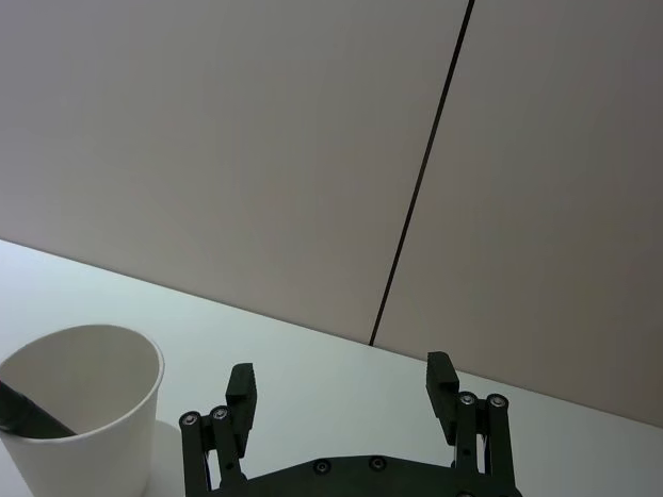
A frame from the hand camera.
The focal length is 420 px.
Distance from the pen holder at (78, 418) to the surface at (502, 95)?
About 37.7 cm

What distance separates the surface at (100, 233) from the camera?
About 46.9 cm

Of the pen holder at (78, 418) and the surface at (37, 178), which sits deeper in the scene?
The surface at (37, 178)

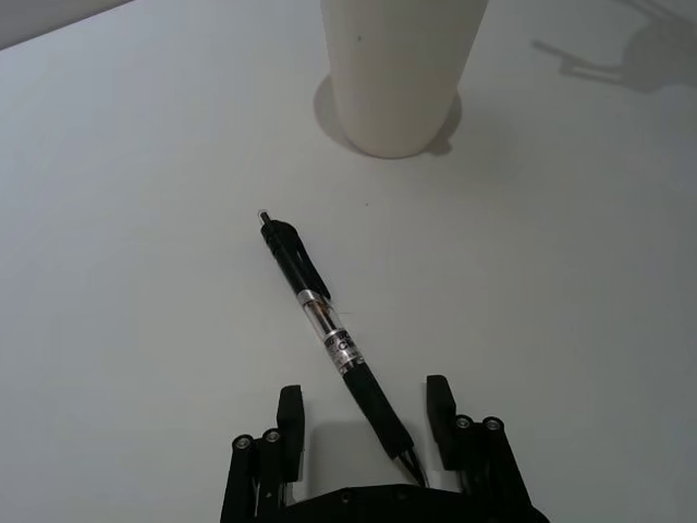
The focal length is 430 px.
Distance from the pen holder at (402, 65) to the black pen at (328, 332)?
About 12.2 cm

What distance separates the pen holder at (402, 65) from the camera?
About 18.7 cm

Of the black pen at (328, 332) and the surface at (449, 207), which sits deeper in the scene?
The surface at (449, 207)

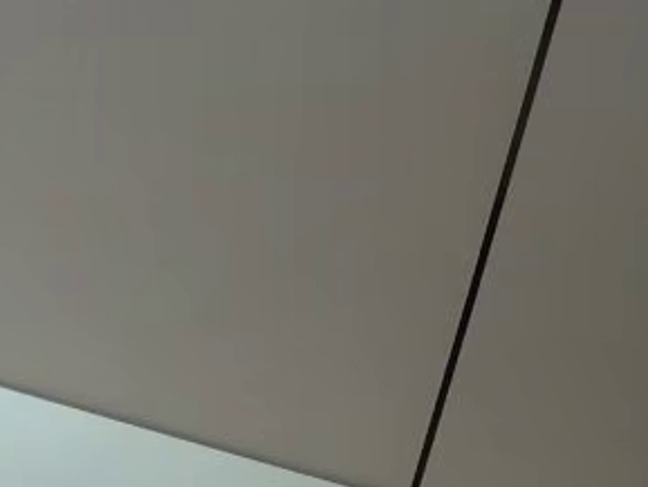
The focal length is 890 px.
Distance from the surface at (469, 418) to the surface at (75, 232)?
About 21.1 cm

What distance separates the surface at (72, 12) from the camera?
About 38.6 cm

